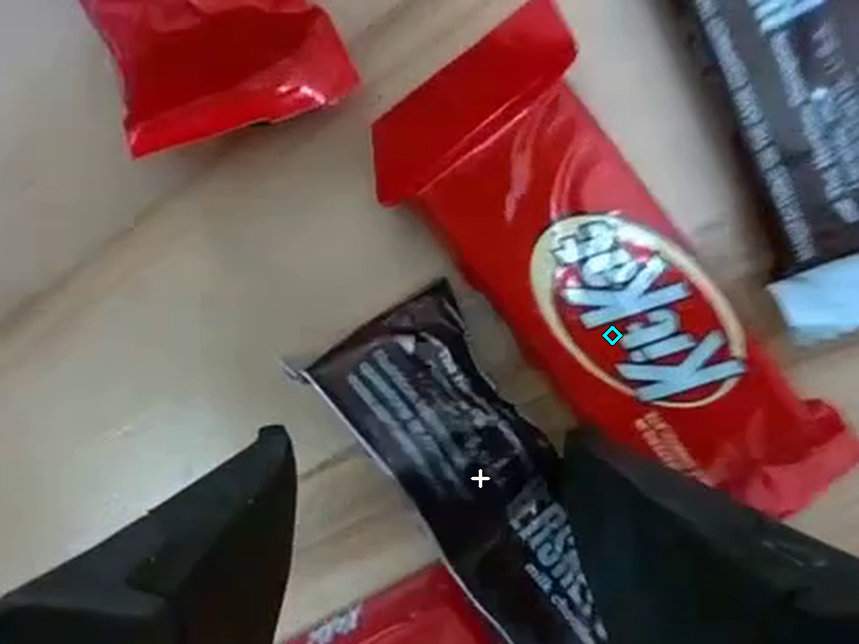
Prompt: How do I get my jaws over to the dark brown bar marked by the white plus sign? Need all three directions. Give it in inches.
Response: right: 0.3 inches, then down: 0.2 inches, then forward: 0.0 inches

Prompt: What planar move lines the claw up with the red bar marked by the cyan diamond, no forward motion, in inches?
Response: right: 1.1 inches, then up: 0.8 inches

